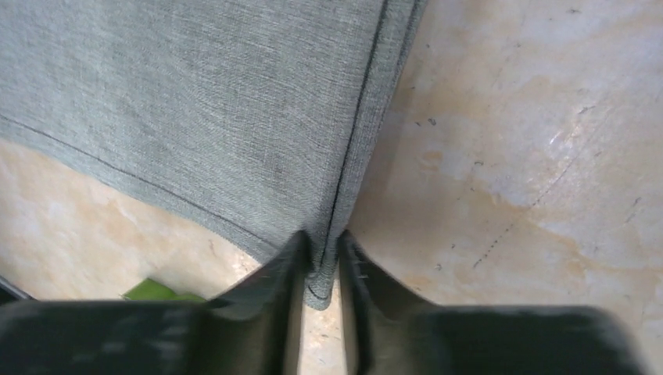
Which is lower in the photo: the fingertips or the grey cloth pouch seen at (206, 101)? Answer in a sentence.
The fingertips are lower in the photo.
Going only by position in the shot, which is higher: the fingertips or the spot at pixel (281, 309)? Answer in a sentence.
In the shot, the fingertips appear higher than the spot at pixel (281, 309).
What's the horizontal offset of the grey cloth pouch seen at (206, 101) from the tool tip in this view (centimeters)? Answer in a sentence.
Measured sideways from the fingers, the position of the grey cloth pouch seen at (206, 101) is 5.1 cm to the left.
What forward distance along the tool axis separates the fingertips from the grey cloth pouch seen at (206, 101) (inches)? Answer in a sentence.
Projected onto the approach axis, the distance from the fingertips to the grey cloth pouch seen at (206, 101) comes to 1.8 in.
